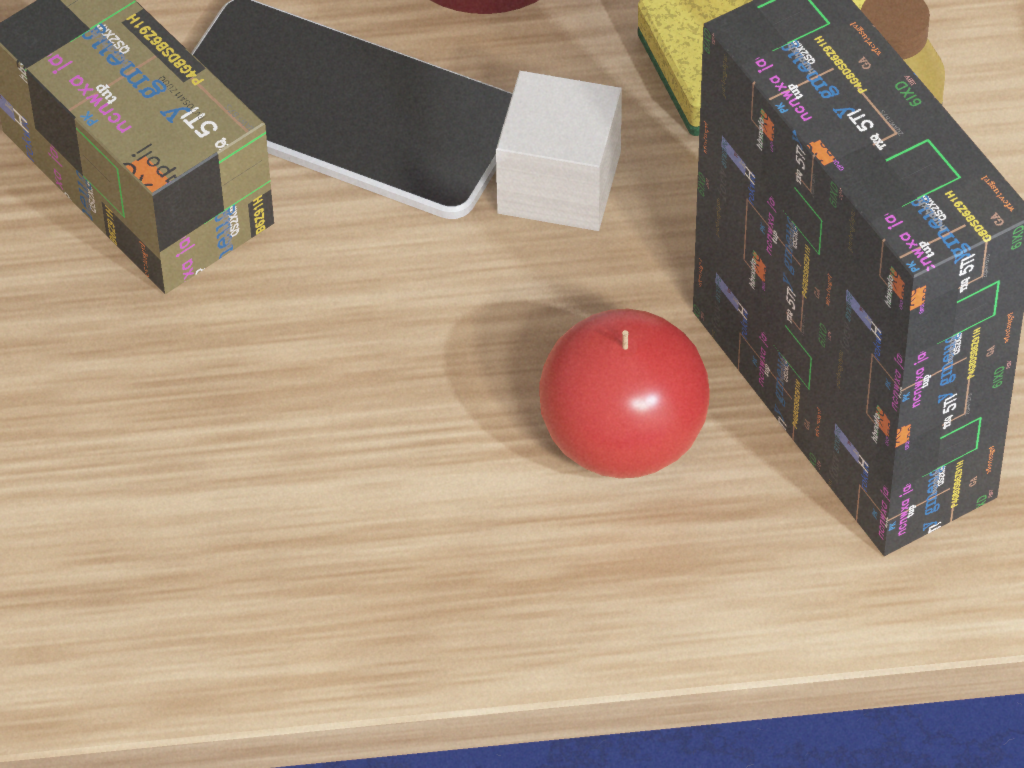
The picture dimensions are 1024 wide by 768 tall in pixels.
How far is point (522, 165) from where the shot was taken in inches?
75.34

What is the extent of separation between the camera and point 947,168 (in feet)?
5.592

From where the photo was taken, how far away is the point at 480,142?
6.434 feet

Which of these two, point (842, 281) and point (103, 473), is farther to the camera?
point (103, 473)

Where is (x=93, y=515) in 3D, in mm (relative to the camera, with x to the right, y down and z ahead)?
(-182, 57, 1852)

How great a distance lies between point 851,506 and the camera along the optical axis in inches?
72.53

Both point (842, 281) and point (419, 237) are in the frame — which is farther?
point (419, 237)

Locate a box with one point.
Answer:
(857, 262)

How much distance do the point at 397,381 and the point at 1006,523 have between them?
276 millimetres

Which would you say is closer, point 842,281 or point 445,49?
point 842,281

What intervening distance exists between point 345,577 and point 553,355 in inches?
5.15

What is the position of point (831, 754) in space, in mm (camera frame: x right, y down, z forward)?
(201, 233, 2685)

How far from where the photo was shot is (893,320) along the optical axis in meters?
1.710

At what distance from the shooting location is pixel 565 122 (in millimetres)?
1917

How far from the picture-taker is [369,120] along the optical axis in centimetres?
196.9

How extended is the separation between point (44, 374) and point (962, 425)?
0.412 metres

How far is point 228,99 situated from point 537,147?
0.458 ft

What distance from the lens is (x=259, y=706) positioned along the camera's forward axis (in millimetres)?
1794

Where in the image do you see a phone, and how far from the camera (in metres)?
(359, 107), 1.974 metres
